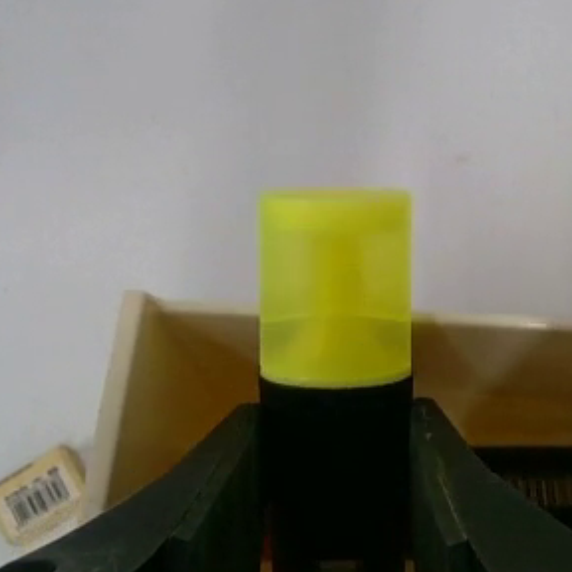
Q1. 1.1 centimetres of clearance, enough for the yellow cap at (334, 304)? Reply YES or NO.
A1. NO.

Q2. How far is the yellow cap at (334, 304) from where the picture was taken? Report lengths in cm. Leave out the unit.
A2. 13.2

